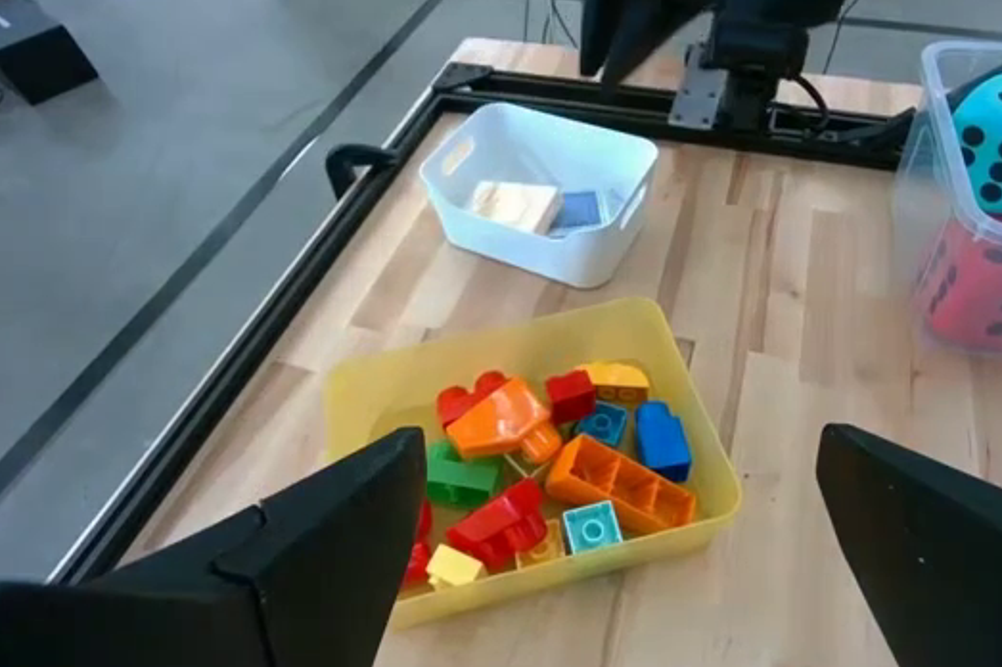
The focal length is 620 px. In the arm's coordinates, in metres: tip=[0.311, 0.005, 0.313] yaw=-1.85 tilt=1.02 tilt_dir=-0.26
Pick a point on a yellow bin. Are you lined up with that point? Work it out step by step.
Yellow bin: pixel (707, 478)
Going straight down, the gripper lands: below the image
Gap right in the image ≈ 0.071 m
Gap up in the image ≈ 0.137 m
Image right, in the arm's axes = (cos(yaw), sin(yaw)) = (cos(-1.85), sin(-1.85)) = (-0.276, -0.961)
Image up, in the arm's axes = (-sin(yaw), cos(yaw)) = (0.961, -0.276)
Move = gap right × image right + gap up × image up = 0.071 × (-0.276, -0.961) + 0.137 × (0.961, -0.276) = (0.112, -0.106) m
Goal = tip + move = (0.311, 0.005) + (0.112, -0.106) = (0.423, -0.101) m
Length of the move = √(0.112² + (-0.106)²) = 0.154 m
Lined up (within 0.02 m)? 0.154 ≥ 0.02, so no
